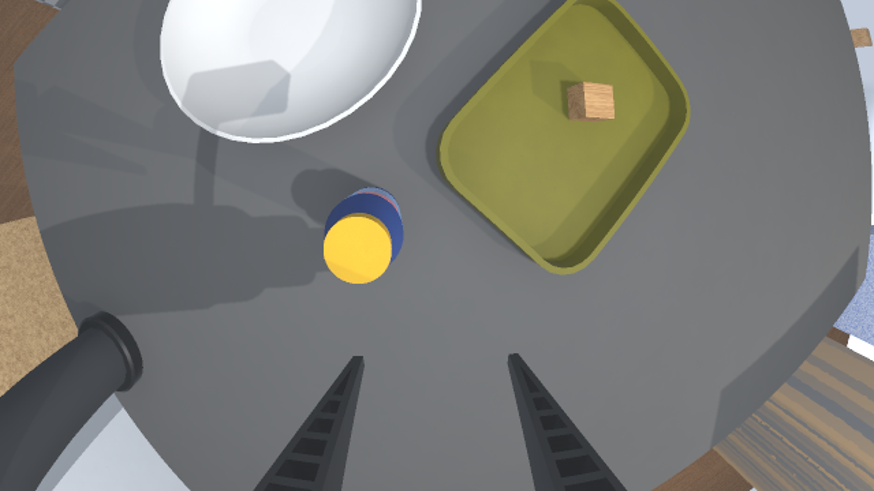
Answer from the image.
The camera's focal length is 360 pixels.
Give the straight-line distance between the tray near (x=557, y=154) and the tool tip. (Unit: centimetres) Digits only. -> 20.5
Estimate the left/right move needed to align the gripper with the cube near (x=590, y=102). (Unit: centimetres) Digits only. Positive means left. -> -12.0
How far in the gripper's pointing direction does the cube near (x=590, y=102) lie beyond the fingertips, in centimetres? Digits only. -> 14.4
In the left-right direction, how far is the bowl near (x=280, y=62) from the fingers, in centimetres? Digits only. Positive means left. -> +11.8
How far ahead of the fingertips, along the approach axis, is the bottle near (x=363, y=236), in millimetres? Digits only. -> 23
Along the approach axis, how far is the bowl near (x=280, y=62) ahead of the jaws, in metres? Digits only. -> 0.148
